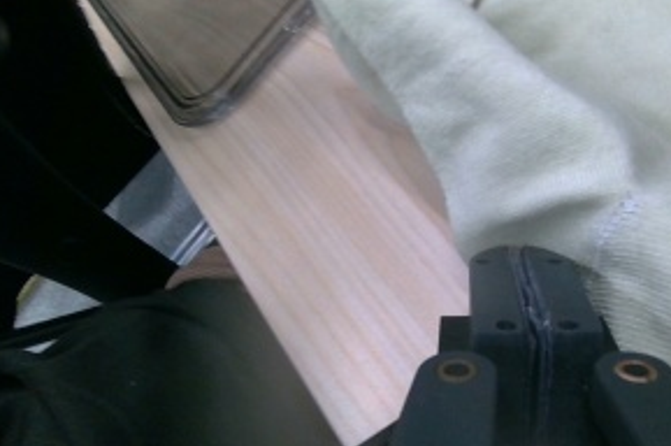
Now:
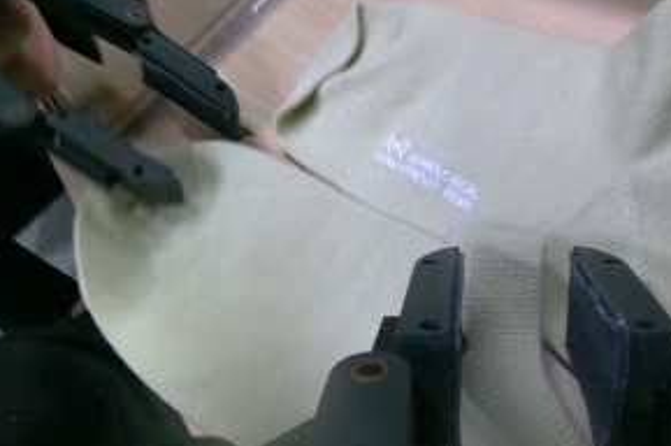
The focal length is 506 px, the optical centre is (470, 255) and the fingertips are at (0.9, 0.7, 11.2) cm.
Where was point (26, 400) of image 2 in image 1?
[142, 365]
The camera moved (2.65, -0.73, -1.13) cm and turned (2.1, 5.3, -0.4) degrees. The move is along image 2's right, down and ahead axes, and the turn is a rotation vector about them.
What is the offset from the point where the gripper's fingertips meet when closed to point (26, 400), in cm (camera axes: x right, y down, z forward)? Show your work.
In image 1: (142, 365)
Lens distortion: small
Without the rotation = (142, 365) rotated by (-2.1, -5.3, 0.4) degrees = (67, 390)
Disparity in x = 67 - 26 = 41 px
Pixels from centre = 67 - 470 = -403 px
Depth = (focal length · move right - pixels from centre · move ahead) / disparity = (506 · 2.65 - (-403) · (-1.13)) / 41 = (1340.9 - 455.39) / 41 = 885.51 / 41 = 21.6 cm
Right of the camera = (x - centre x) · depth / focal length = (26 - 470) · 21.6 / 506 = -19.0 cm
Down from the camera = (y - centre y) · depth / focal length = (400 - 255) · 21.6 / 506 = 6.2 cm
From the fingertips = (right, down, depth) - fingertips = (-19.0, 6.2, 21.6) - (0.9, 0.7, 11.2) = (-19.9, 5.5, 10.4) cm
Is that point where the fingertips would close? no
